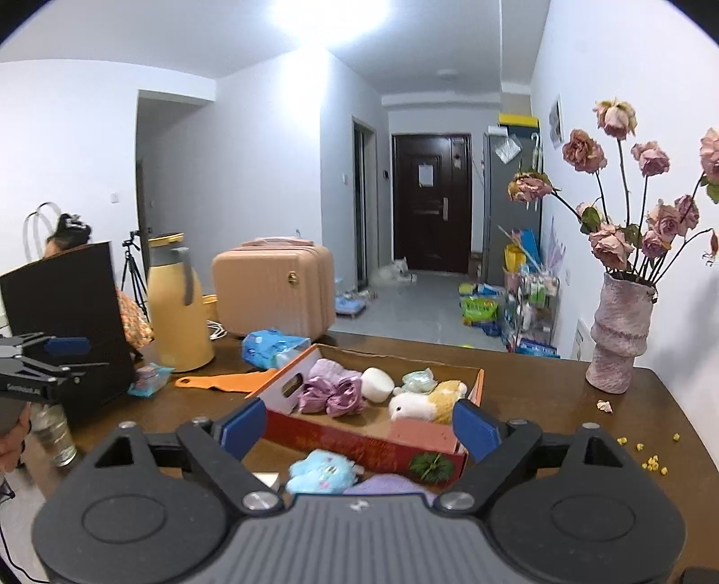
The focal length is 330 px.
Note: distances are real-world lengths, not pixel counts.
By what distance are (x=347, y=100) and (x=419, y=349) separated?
3371 millimetres

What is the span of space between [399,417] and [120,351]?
1.916ft

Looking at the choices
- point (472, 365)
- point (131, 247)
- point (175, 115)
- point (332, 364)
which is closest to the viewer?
point (332, 364)

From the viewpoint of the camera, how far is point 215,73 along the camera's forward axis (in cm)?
260.2

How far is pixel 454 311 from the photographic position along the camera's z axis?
10.851 ft

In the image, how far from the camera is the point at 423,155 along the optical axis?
14.327 ft

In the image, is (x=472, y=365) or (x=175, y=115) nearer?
(x=472, y=365)

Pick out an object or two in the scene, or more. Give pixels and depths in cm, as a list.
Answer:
- white sponge (376, 383): 57.4 cm
- pink block (419, 434): 45.2 cm
- pale green pouch (419, 381): 55.2 cm
- lilac cloth (390, 485): 35.3 cm
- orange scraper (220, 382): 65.5 cm
- light blue plush toy (320, 470): 39.0 cm

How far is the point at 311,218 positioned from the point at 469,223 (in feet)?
8.498

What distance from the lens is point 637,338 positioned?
1.588 feet

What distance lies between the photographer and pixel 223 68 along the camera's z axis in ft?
8.351

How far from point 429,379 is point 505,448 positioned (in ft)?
1.580

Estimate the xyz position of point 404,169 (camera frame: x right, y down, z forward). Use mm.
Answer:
(643, -2289, 4540)

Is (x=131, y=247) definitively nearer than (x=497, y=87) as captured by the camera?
Yes

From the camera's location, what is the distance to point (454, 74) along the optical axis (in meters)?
3.004

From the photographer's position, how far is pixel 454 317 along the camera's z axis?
3.162 m

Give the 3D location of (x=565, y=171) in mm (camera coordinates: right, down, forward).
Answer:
(1307, -979, 1686)

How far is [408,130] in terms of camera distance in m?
4.294
